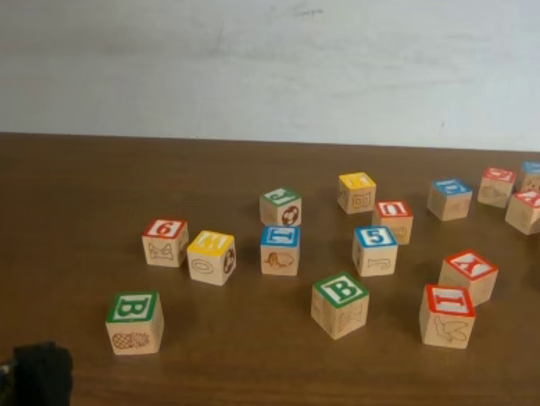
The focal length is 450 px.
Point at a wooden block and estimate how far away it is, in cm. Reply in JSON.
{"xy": [133, 323], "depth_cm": 29.5}
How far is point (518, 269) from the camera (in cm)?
39.3
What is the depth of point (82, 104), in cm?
62.9
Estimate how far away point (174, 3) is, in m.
0.546
